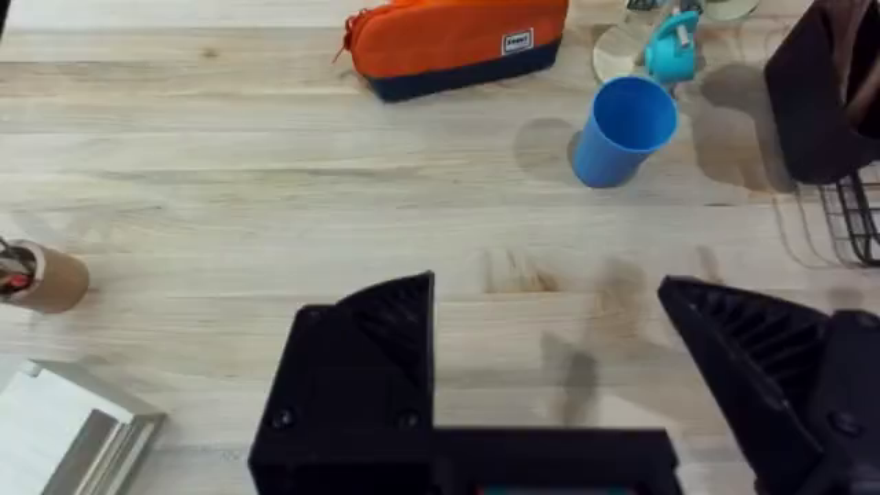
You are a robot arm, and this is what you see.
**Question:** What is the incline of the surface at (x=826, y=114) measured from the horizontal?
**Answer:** approx. 84°

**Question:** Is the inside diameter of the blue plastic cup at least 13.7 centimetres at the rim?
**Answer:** nope

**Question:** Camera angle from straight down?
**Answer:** approx. 18°

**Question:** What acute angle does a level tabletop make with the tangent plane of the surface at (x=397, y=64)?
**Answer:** approx. 65°

